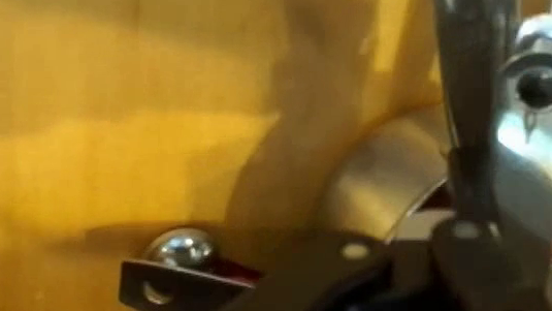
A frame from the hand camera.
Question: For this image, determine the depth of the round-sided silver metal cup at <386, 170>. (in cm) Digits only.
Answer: 20.5

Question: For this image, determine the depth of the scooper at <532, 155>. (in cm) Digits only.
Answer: 14.1

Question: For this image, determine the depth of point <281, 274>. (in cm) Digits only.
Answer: 11.4

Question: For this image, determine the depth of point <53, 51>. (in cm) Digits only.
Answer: 18.5

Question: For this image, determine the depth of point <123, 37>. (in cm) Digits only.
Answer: 18.8

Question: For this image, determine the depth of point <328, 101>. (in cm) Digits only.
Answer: 21.5

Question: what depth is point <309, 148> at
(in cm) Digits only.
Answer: 22.0

